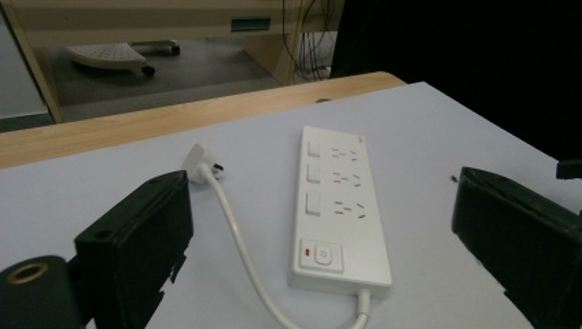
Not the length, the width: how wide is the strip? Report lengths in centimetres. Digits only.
8.5
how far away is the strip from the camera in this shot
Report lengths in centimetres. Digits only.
30.4
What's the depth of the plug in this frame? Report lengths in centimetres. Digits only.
30.4
